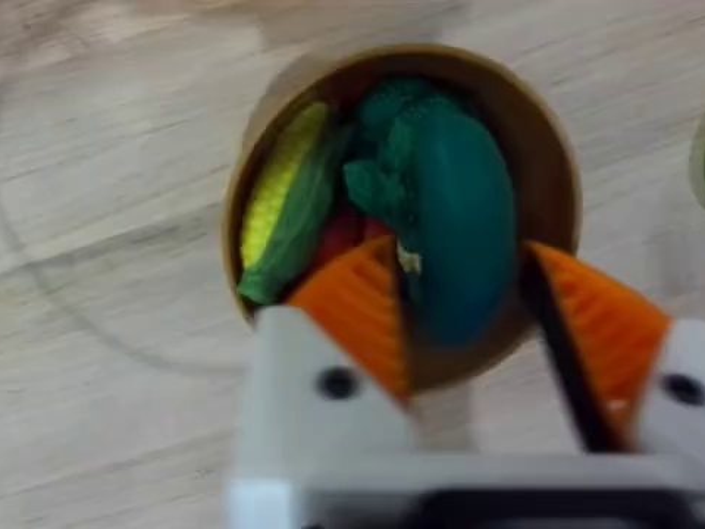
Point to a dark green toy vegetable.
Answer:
[451, 221]

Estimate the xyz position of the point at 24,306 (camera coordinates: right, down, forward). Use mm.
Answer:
(-195, 25, 307)

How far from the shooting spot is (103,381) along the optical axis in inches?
12.41

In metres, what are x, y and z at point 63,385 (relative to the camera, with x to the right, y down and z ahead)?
(-0.175, 0.073, 0.314)

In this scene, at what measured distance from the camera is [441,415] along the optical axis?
0.338m

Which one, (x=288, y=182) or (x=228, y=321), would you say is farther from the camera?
(x=228, y=321)

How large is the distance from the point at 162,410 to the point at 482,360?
20.0cm

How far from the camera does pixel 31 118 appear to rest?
285mm

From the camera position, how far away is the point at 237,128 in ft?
0.966

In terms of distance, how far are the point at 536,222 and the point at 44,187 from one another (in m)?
0.261

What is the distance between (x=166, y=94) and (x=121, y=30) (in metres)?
0.040

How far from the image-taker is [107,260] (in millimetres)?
303

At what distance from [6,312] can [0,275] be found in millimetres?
22

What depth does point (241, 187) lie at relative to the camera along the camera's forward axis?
0.705 ft

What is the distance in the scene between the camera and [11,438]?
31.6cm

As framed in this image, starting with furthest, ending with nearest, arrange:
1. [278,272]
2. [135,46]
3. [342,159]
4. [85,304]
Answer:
[85,304] → [135,46] → [342,159] → [278,272]

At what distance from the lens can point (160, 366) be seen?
12.44 inches

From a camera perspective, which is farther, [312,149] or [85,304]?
[85,304]
